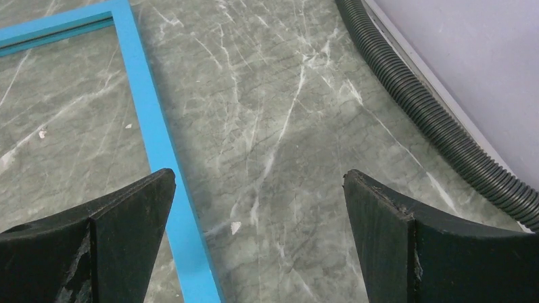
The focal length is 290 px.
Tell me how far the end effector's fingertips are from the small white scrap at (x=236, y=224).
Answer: 8 cm
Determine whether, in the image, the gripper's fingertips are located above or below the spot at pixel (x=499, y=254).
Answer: above
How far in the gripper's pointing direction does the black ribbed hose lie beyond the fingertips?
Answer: 2 cm
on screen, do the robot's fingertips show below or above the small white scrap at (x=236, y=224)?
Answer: above
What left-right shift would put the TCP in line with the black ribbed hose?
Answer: 18 cm to the right
